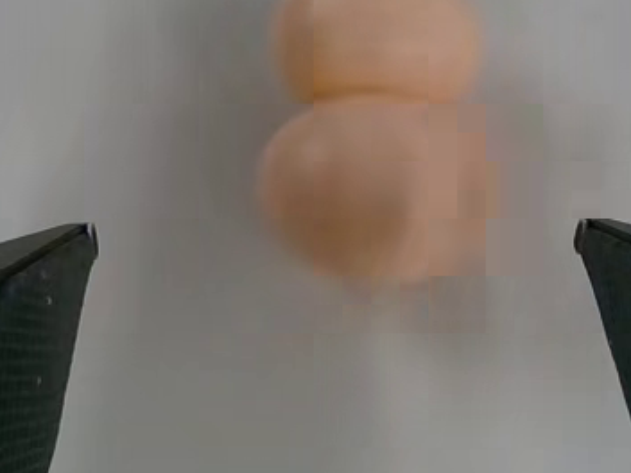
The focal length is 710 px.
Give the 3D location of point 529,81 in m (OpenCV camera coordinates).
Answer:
(0.055, -0.040, 0.179)

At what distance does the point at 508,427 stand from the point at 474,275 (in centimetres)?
3.3

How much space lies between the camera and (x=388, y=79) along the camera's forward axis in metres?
0.16

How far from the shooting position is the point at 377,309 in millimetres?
157

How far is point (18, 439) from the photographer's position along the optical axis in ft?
0.25

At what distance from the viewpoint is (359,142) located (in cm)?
14.1

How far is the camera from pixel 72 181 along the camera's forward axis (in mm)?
180

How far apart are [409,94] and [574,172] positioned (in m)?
0.04

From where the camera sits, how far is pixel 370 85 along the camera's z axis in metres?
0.16

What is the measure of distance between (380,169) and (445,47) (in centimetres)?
3.7

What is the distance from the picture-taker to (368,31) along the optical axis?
6.14 inches

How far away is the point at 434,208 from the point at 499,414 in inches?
1.72

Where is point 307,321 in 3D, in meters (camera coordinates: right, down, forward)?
(-0.002, 0.019, 0.157)

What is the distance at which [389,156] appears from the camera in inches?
5.44

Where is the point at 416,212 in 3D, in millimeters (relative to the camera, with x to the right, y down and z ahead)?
(19, -5, 137)

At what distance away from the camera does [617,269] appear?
9.5cm

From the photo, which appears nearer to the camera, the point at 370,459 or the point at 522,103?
the point at 370,459

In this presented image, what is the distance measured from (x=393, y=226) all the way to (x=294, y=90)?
0.154 ft
